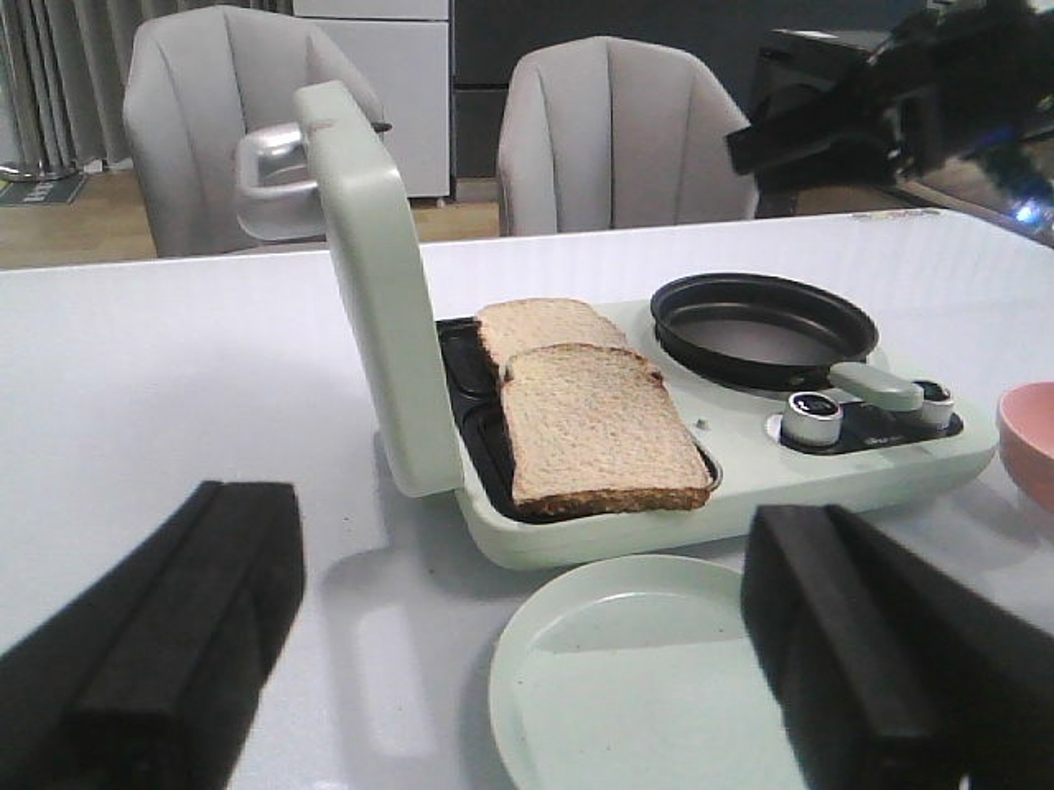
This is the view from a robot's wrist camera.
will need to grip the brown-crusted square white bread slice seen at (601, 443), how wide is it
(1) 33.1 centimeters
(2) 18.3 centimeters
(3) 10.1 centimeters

3

